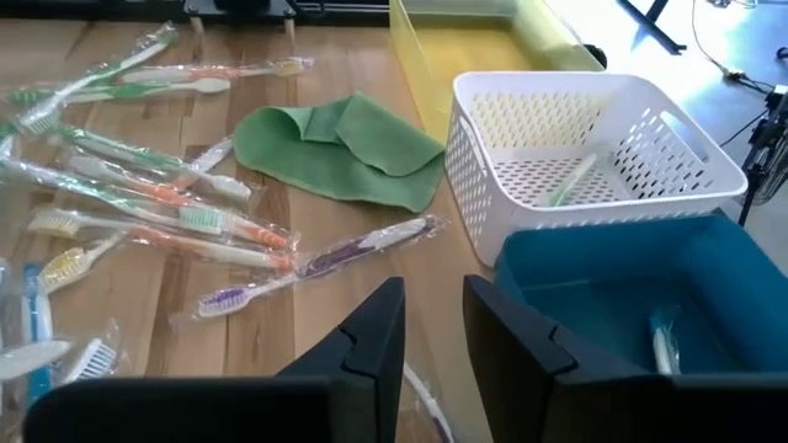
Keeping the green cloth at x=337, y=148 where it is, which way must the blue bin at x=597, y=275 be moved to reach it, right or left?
left

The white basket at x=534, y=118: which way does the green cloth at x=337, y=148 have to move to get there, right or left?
right

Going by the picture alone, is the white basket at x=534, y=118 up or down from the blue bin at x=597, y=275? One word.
up

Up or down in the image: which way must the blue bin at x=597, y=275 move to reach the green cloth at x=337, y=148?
up

